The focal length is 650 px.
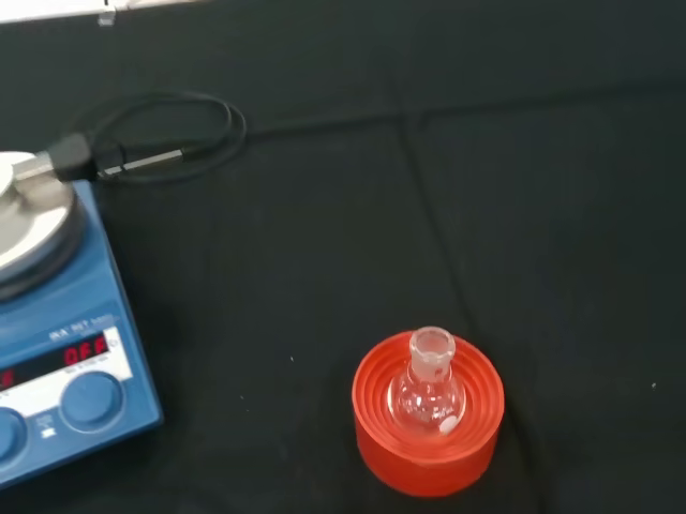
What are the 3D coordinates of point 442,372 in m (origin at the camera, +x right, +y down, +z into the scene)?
(0.056, 0.067, 0.385)

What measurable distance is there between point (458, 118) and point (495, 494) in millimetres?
407

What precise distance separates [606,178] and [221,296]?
0.369 meters

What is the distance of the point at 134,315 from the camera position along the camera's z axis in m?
0.531

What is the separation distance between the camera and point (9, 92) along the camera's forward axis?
0.767m

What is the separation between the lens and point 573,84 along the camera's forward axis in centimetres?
72.4

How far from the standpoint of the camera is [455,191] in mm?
614

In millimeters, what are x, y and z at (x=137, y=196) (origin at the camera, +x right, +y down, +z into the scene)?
(-200, -59, 631)

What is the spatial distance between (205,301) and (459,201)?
0.808 ft

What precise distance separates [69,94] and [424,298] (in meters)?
0.497

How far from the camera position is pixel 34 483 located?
0.437 metres

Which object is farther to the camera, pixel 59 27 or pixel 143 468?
pixel 59 27

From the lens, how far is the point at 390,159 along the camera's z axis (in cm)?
65.2

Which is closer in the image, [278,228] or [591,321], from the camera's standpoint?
[591,321]

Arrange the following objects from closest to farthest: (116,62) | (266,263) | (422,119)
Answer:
(266,263) → (422,119) → (116,62)

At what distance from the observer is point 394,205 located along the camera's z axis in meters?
0.605

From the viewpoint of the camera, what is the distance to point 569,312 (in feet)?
1.678

